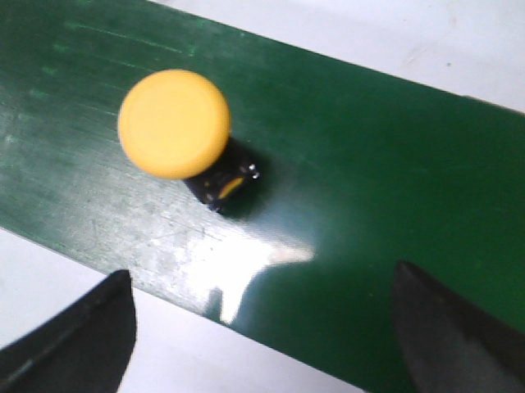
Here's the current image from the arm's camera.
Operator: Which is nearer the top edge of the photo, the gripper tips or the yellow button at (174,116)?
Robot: the yellow button at (174,116)
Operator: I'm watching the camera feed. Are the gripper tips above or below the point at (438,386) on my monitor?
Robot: above
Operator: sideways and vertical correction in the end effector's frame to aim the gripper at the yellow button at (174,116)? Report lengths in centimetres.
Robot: left 2.9 centimetres, then up 4.8 centimetres
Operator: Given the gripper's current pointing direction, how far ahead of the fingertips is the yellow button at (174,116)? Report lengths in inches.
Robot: ~1.1 inches
